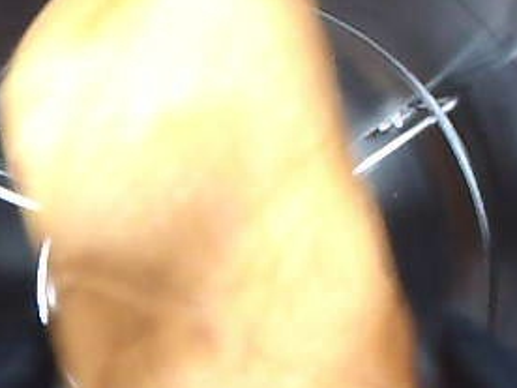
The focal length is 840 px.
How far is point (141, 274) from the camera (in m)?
0.109
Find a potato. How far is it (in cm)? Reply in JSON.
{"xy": [235, 343], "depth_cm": 10.9}
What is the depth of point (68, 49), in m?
0.113
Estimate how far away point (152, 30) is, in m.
0.112
